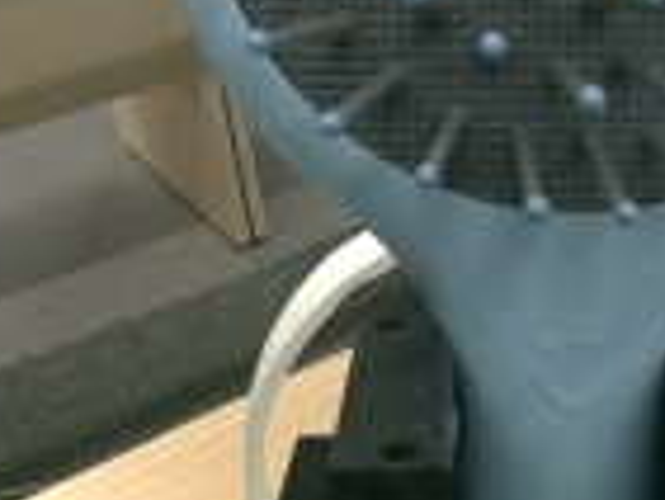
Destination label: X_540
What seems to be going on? A blue hairbrush is right in front of the camera, perhaps being held or moved, but the exact task isn't clear.
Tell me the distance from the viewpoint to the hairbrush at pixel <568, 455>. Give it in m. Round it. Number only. 0.09
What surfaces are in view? There is a dark grey surface with a thick edge, and a light wood-grain surface below it.
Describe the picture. A close, blurry view shows a blue hairbrush with ball-tipped bristles, with a white curved strip, black blocky parts and a light wooden object around it.
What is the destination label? X_540
